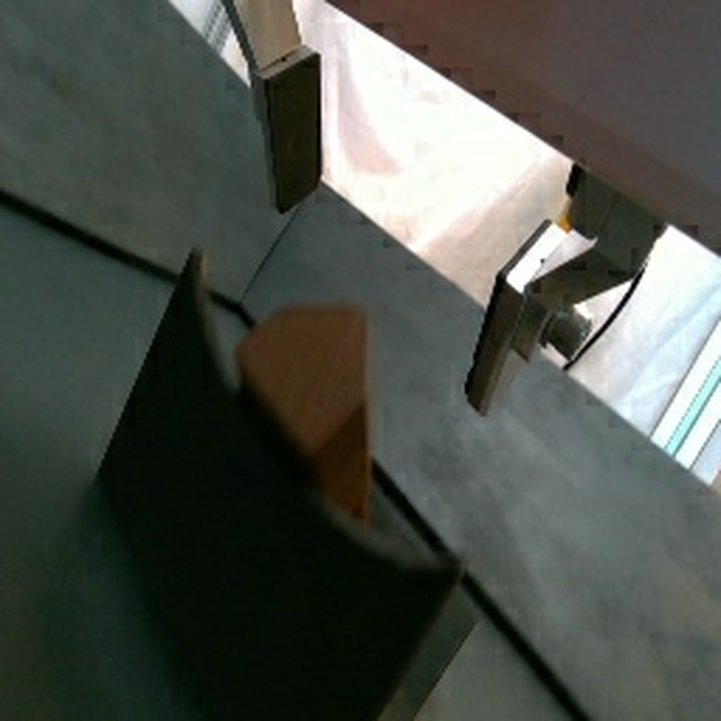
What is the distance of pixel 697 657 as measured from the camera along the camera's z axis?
0.936 ft

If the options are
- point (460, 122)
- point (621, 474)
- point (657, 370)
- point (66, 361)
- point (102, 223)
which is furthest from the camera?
point (460, 122)

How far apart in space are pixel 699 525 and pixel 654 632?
0.09m

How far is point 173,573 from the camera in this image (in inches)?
5.51

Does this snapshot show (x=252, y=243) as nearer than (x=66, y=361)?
No

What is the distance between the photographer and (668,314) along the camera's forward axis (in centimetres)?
48.9

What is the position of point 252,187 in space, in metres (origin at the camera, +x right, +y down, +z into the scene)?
(-0.111, -0.148, 0.491)

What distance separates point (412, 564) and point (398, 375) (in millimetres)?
311

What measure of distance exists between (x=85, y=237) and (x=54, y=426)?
0.660 feet

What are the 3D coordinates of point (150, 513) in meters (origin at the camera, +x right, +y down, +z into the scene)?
(-0.068, 0.038, 0.149)

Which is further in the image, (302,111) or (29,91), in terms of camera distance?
(29,91)

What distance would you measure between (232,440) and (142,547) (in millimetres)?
49

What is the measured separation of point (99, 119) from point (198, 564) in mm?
320

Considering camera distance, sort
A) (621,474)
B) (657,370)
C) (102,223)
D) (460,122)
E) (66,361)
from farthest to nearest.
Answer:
1. (460,122)
2. (657,370)
3. (621,474)
4. (102,223)
5. (66,361)

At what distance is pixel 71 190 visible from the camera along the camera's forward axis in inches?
12.58

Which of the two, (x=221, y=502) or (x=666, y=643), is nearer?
(x=221, y=502)

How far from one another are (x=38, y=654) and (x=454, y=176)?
2.048ft

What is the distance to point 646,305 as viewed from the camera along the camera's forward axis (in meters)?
0.50

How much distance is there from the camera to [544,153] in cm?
58.6

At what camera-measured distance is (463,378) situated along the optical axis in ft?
1.35

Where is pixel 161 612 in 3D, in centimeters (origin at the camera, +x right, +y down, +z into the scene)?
(-6.1, 6.0, 14.0)

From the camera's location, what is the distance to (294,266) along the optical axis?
1.624 ft

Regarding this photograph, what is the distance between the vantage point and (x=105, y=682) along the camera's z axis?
0.374ft
